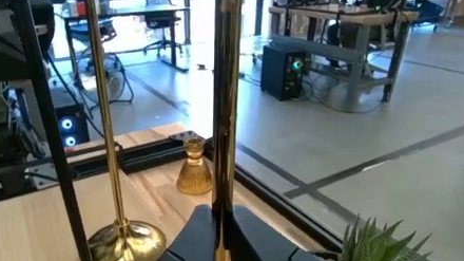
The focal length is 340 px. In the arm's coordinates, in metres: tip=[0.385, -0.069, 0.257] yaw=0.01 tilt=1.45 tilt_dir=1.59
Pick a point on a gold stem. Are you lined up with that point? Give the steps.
Gold stem: at (95, 21)
Where the gripper would land if lowered straight down: (229, 223)
Error right in the picture: about -0.065 m
Error up in the picture: about 0.122 m
Picture right, in the arm's axes = (cos(yaw), sin(yaw)) = (cos(0.01), sin(0.01)) = (1.000, 0.010)
Picture up, in the arm's axes = (-sin(yaw), cos(yaw)) = (-0.010, 1.000)
Move = error right * picture right + error up * picture up = -0.065 * (1.000, 0.010) + 0.122 * (-0.010, 1.000) = (-0.066, 0.121) m
Target = tip + move = (0.385, -0.069) + (-0.066, 0.121) = (0.319, 0.052) m
Length of the move = sqrt((-0.066)^2 + 0.121^2) = 0.138 m
Lined up (within 0.02 m)? 0.138 >= 0.02, so no
